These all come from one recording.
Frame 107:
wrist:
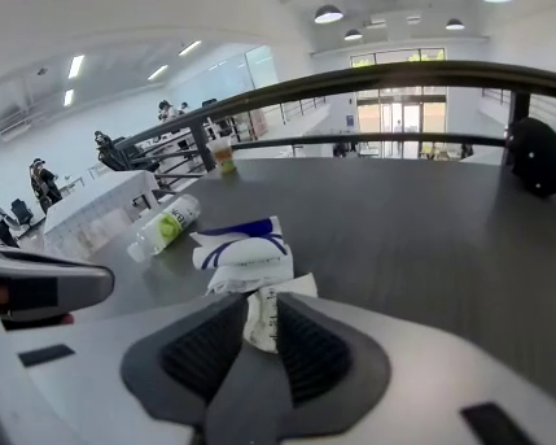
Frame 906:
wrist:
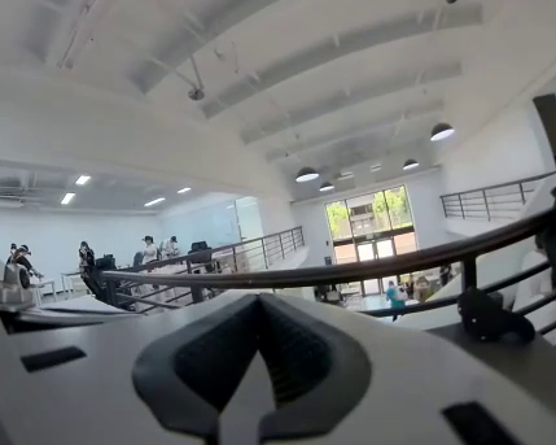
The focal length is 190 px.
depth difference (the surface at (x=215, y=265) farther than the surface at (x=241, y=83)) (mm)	1148
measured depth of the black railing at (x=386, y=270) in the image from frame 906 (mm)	742
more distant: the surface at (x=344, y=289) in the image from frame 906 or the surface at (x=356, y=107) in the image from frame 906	surface at (x=344, y=289) in the image from frame 906
